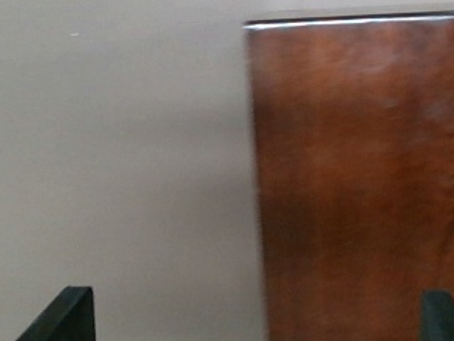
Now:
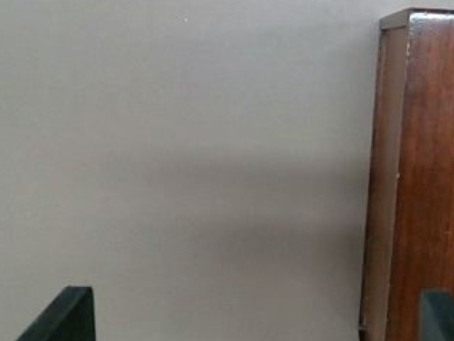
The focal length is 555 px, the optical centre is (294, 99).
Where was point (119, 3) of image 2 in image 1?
[3, 24]
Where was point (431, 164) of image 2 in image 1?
[288, 177]
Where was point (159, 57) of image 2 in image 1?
[53, 75]
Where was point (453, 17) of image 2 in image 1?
[291, 26]
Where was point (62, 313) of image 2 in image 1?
on the gripper
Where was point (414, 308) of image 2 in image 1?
[291, 317]
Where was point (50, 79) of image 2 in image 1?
out of view
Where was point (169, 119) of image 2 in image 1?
[72, 135]
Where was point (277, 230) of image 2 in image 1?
[196, 232]
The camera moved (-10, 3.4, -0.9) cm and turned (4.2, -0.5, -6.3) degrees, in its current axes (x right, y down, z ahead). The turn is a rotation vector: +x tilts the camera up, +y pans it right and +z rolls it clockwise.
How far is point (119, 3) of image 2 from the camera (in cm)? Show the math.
In image 1: (3, 24)
Lens distortion: small
With the camera's turn undone = (3, 24) rotated by (-4.2, 0.5, 6.3) degrees = (19, 35)
Disparity in x = 19 − 119 = -100 px
Pixels from centre = 19 − 294 = -275 px
Depth = (focal length × move right − pixels from centre × move ahead) / disparity = (555 × (-10) − (-275) × (-0.9)) / (-100) = (-5550 − 247.5) / (-100) = -5797.5 / (-100) = 58.0 cm
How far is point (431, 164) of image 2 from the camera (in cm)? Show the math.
In image 1: (288, 177)
Lens distortion: small
With the camera's turn undone = (288, 177) rotated by (-4.2, 0.5, 6.3) degrees = (282, 218)
Disparity in x = 282 − 431 = -149 px
Pixels from centre = 282 − 294 = -12 px
Depth = (focal length × move right − pixels from centre × move ahead) / disparity = (555 × (-10) − (-12) × (-0.9)) / (-149) = (-5550 − 10.8) / (-149) = -5560.8 / (-149) = 37.3 cm
